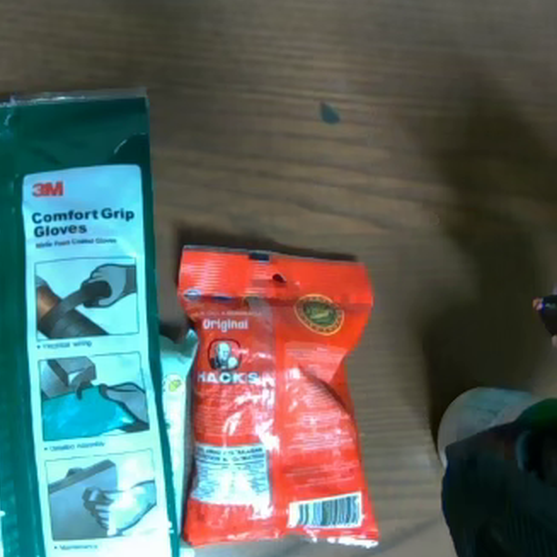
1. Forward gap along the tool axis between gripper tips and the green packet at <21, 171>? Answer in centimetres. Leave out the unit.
20.7
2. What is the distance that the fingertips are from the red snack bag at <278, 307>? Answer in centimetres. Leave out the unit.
21.2
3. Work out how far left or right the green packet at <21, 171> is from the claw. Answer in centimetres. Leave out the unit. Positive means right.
-9.6
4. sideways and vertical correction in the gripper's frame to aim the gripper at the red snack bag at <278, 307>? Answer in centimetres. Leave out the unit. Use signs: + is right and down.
(3.8, 7.6)
